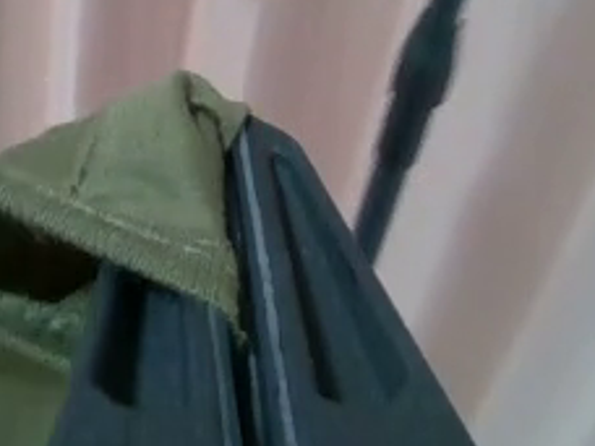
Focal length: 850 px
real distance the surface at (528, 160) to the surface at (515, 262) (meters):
0.106
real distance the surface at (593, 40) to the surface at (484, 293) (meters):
0.264
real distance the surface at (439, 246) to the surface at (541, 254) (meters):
0.088
